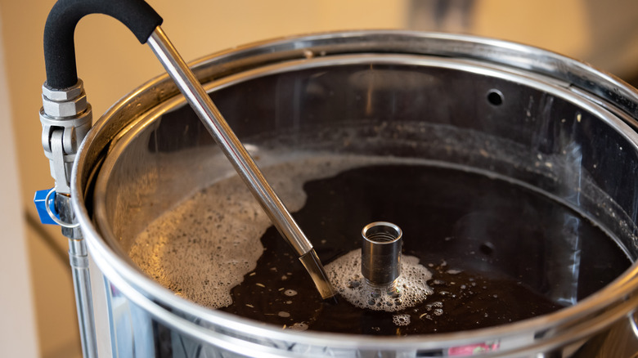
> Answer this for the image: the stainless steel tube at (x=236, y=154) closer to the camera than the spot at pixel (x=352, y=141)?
yes
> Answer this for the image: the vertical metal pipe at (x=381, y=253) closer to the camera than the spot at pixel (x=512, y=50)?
yes
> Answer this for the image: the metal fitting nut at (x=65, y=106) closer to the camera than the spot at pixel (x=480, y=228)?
yes
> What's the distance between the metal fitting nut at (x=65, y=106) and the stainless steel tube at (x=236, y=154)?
3.9 inches
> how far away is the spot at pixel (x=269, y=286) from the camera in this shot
24.8 inches
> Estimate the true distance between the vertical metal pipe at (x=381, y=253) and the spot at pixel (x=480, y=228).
4.7 inches
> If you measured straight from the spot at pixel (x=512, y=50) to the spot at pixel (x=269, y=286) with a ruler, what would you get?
9.3 inches
